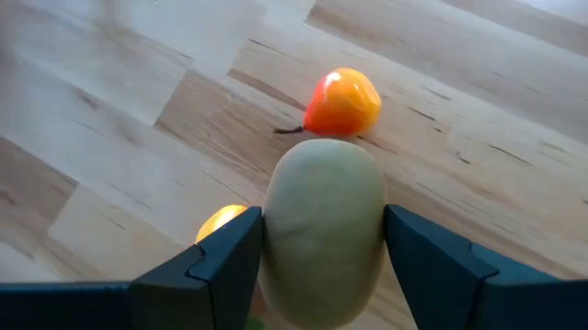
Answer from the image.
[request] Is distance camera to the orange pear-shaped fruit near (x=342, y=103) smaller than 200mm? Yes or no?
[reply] Yes
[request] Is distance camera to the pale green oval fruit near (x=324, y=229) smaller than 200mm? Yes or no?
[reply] Yes
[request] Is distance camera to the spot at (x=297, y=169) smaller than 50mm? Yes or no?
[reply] No
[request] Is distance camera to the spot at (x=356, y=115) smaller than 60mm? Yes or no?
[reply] No
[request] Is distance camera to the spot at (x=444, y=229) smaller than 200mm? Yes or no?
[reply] Yes
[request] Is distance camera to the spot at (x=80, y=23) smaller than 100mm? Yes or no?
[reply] No
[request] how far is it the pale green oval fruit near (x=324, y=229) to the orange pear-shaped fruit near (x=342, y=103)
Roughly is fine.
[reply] 51mm
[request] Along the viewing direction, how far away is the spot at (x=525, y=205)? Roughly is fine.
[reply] 125mm
